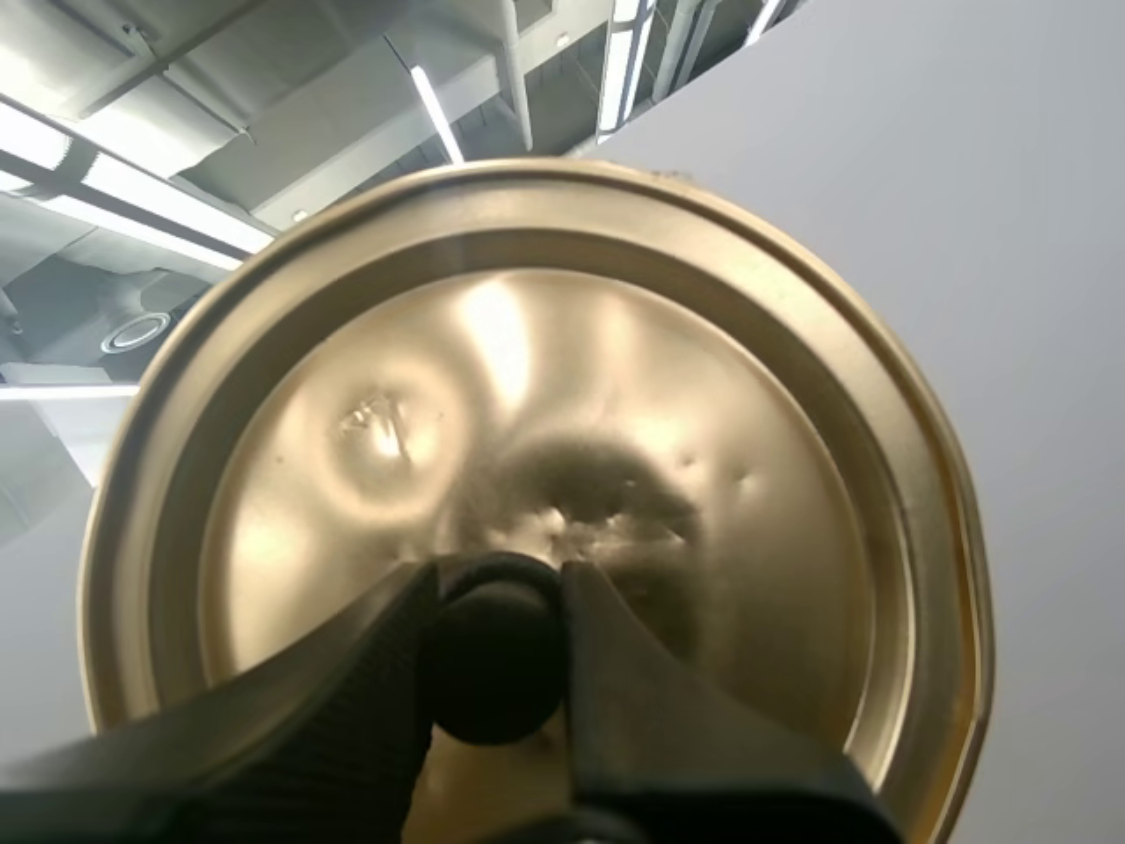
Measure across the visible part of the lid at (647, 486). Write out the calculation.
Physical size: about 16.7 cm
Opposite edges: (131, 415), (979, 532)
Size in pixels = sqrt((979 - 131)^2 + (532 - 415)^2) = 856 px
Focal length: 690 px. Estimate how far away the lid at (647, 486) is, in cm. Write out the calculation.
Depth = focal length * physical size / size in pixels = 690 * 16.7 / 856 = 13.5 cm
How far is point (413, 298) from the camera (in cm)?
14.3
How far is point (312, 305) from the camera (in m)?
0.138
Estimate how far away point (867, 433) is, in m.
0.132
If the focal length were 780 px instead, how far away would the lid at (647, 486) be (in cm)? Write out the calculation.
Depth = focal length * physical size / size in pixels = 780 * 16.7 / 856 = 15.2 cm
